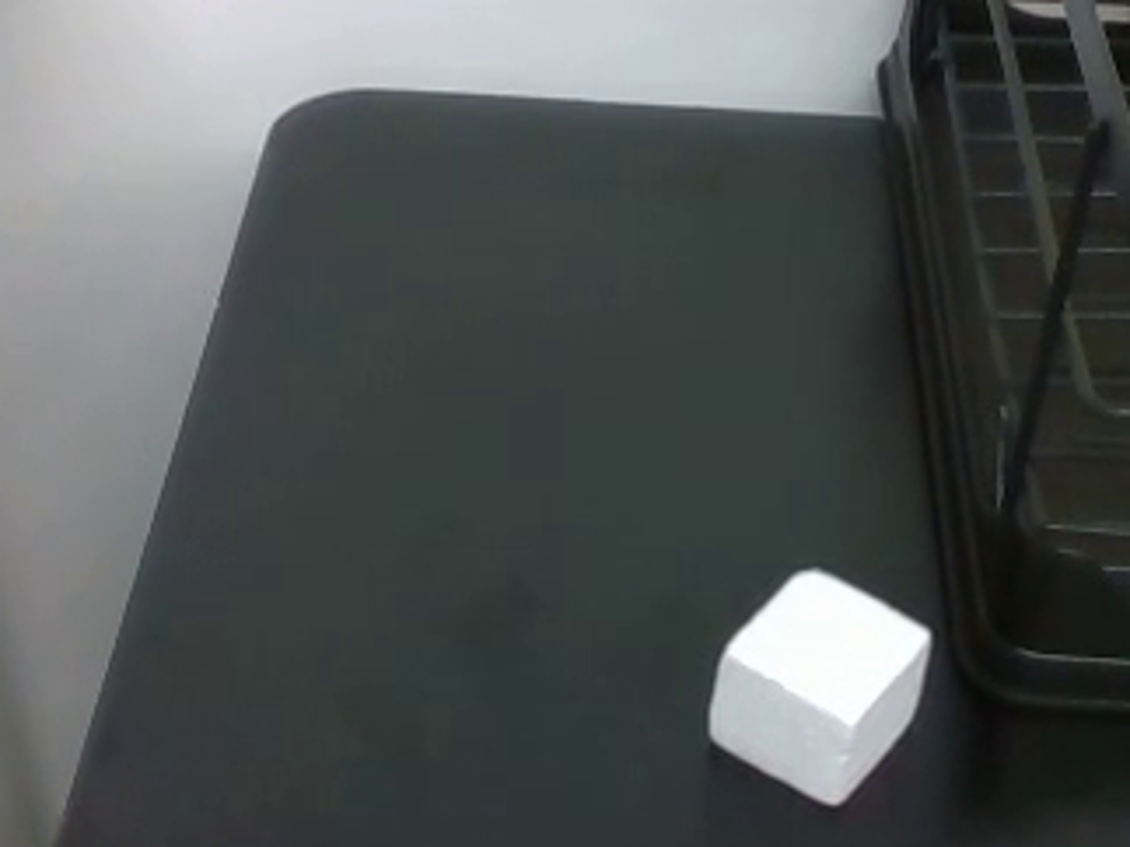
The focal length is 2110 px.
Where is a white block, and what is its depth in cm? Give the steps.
Location: (820, 687)
Endpoints: (770, 775), (865, 596)
Size in the image = √((865 - 770)² + (775 - 596)²) = 203 px
True size ≈ 4.4 cm
Distance = focal length · true size / size in the image = 2110 · 4.4 / 203 = 45.7 cm
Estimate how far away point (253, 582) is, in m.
0.498
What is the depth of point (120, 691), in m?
0.469
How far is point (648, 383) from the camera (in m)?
0.568
